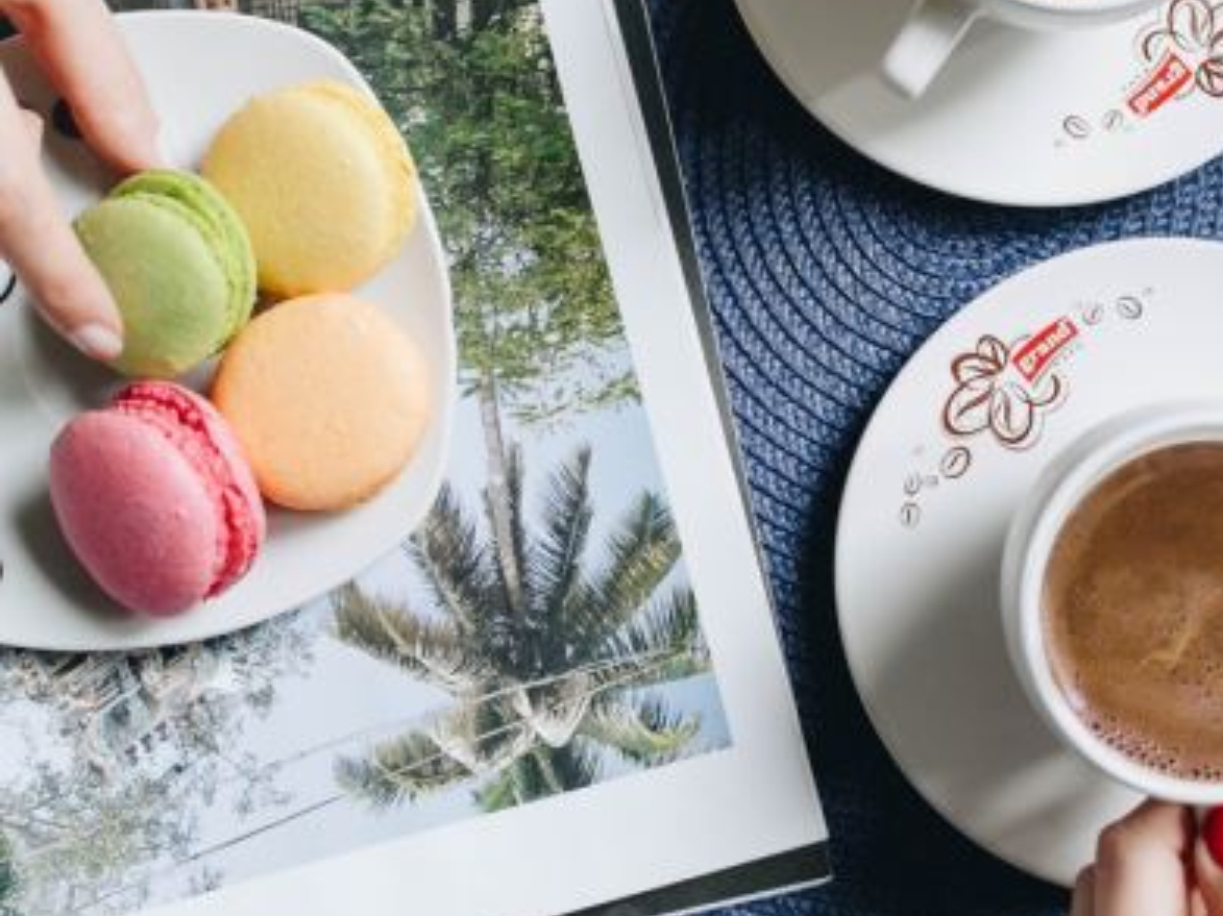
Estimate the camera's range to the macaron at pixel (154, 498).
Answer:
Estimated at 69.4 cm.
how far apart the green macaron at pixel (170, 270) and the yellow macaron at pixel (323, 401)
Answer:
Roughly 4.5 cm.
Say the depth of the yellow macaron at pixel (323, 401).
Answer:
About 71.1 cm from the camera.
What depth would a depth sensor at the camera report for the green macaron at pixel (170, 270)?
Answer:
Its depth is about 69.6 cm.
